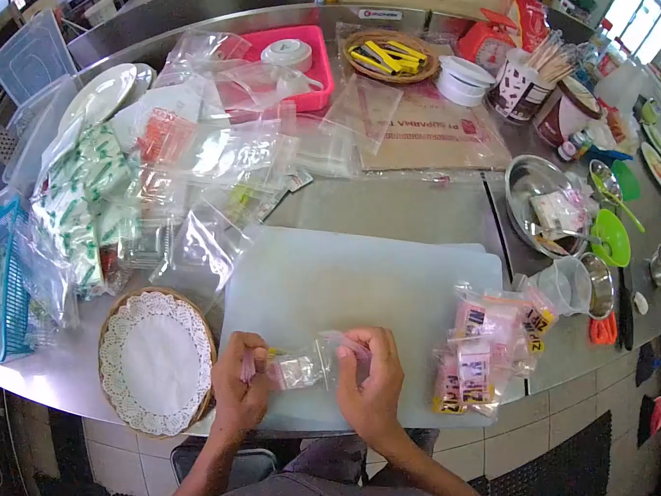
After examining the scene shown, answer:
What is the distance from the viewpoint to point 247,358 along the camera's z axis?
0.28 meters

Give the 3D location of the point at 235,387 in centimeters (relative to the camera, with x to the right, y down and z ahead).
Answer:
(-9.3, 13.4, 26.0)

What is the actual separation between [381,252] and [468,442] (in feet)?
3.84

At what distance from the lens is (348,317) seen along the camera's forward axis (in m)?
0.33

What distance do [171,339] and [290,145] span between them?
0.32 m

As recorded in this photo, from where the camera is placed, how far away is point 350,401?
10.38 inches

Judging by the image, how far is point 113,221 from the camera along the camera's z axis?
1.210 ft

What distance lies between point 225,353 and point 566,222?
0.53 m

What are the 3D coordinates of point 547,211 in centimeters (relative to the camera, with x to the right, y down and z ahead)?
(35.7, -6.8, 40.0)

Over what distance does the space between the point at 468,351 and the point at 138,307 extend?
43.2 cm

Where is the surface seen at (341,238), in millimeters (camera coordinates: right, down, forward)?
(13, -11, 358)

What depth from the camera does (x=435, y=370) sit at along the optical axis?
0.31 metres

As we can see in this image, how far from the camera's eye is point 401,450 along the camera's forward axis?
25.7 centimetres

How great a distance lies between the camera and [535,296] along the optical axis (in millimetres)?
321

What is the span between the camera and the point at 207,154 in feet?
1.32

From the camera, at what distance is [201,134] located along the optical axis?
41.6 centimetres
